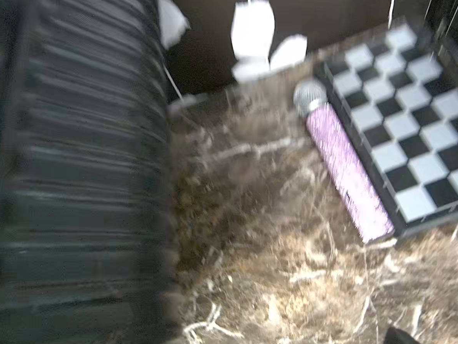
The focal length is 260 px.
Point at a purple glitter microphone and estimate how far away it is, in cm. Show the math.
Location: (343, 165)
Endpoints: (301, 82), (380, 238)
Apparent span = sqrt((380 - 301)^2 + (238 - 82)^2) = 175 px
Physical span: about 23.3 cm
Distance from the camera = focal length * physical span / apparent span = 260 * 23.3 / 175 = 34.6 cm
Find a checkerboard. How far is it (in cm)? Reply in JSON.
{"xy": [419, 126], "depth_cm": 33.8}
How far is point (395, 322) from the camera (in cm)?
29.7
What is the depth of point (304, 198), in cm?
37.8
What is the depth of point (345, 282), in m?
0.325
